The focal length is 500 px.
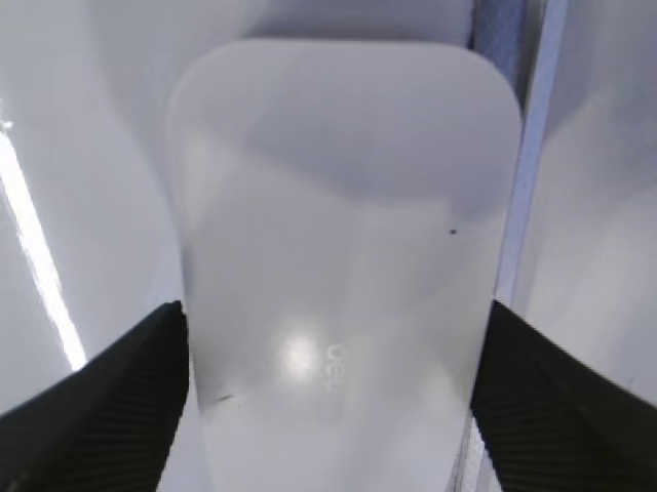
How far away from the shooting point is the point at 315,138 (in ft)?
0.31

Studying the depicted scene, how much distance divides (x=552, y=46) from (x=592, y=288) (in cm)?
8.1

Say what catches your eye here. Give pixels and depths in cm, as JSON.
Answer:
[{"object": "eraser", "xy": [339, 205], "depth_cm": 9.9}]

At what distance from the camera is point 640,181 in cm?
13.9

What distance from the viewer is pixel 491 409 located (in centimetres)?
10.5

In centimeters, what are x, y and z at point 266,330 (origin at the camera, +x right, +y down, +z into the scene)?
(-1.4, 2.2, 10.9)

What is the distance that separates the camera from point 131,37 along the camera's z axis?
0.371ft

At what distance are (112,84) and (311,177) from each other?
5.7cm

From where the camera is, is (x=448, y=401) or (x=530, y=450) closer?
(x=530, y=450)

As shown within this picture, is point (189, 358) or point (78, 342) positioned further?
point (78, 342)

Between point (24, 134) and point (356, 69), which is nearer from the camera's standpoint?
point (356, 69)

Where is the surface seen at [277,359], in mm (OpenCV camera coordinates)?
(-12, 29, 112)

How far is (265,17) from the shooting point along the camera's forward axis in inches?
4.39

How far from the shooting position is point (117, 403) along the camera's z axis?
0.274 feet

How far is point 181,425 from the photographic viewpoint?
17.7 centimetres

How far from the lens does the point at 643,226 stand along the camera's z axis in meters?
0.15

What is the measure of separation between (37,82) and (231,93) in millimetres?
57
